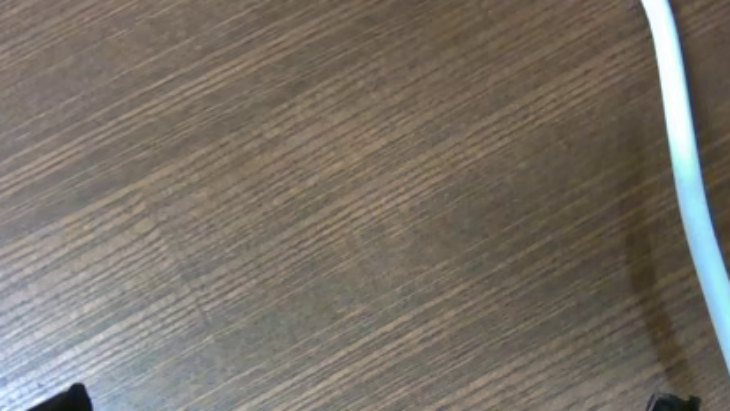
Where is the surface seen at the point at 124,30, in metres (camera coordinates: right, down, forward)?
(-0.093, -0.067, 0.221)

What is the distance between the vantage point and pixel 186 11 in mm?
221

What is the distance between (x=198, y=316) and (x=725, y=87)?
203 mm

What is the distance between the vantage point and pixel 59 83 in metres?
0.219

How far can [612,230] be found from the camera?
0.637 feet

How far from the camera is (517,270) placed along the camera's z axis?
0.194 m

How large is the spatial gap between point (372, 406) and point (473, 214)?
0.073 meters

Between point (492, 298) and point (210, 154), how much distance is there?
113mm

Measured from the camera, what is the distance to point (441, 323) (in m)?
0.192

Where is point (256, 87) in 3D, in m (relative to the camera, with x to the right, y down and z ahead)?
(-0.040, -0.044, 0.213)

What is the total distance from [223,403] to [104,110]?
116 mm

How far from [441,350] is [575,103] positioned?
99mm

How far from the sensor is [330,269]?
0.651 ft

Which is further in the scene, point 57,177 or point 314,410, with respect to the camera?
point 57,177

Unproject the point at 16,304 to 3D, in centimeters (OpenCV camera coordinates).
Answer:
(-12.4, 3.5, 20.3)

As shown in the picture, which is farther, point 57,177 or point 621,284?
point 57,177

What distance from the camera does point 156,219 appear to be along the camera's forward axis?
0.206 metres

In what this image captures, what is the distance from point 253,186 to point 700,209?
153mm

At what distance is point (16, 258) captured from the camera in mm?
207

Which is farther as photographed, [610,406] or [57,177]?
[57,177]

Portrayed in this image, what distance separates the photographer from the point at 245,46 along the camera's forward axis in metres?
0.216
